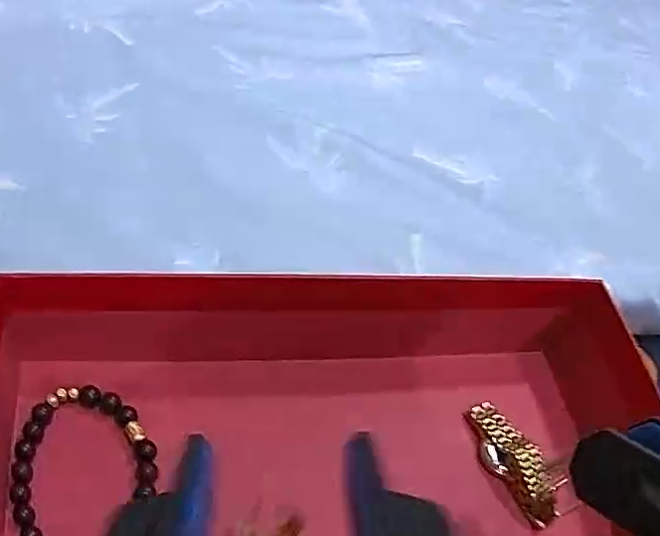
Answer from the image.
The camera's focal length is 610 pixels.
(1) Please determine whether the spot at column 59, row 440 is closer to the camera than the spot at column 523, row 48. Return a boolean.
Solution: true
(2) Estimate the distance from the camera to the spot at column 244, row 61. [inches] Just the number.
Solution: 12.6
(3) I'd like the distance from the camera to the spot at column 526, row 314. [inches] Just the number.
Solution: 9.8
